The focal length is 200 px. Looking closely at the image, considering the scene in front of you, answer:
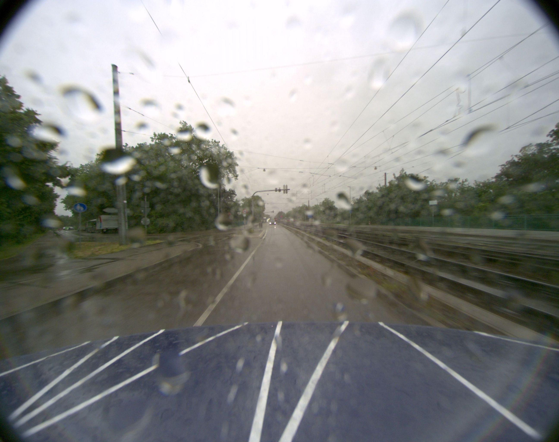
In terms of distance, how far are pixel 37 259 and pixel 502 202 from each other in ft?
144

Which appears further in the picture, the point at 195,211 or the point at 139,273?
the point at 195,211

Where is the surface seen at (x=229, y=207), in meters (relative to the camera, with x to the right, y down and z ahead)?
(-10.64, -3.13, 40.59)

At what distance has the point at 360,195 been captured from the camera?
53521 mm

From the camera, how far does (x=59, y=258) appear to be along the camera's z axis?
9.94 meters

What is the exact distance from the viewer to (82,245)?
15.8 meters

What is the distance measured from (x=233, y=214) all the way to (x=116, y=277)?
36.4 meters

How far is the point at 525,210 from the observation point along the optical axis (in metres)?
22.6

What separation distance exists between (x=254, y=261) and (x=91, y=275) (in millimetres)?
5206

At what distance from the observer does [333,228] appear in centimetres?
2833

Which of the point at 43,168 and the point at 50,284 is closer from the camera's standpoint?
the point at 50,284

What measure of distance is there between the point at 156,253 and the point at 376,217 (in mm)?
43793

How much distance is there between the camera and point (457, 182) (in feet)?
174

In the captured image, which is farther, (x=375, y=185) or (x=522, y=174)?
(x=375, y=185)

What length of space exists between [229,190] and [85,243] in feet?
89.8

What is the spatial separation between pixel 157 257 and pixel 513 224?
37.5m

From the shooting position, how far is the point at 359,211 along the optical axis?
51915 millimetres

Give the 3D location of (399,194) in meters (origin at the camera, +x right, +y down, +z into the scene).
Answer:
(19.83, -4.75, 32.59)

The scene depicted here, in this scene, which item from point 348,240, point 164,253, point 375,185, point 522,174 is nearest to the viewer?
point 164,253

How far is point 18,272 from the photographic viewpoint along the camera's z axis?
6763 millimetres

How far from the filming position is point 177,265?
25.4 feet

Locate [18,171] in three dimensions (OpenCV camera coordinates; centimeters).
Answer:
(-1908, -375, 1427)

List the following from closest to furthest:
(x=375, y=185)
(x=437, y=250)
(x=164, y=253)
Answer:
1. (x=437, y=250)
2. (x=164, y=253)
3. (x=375, y=185)
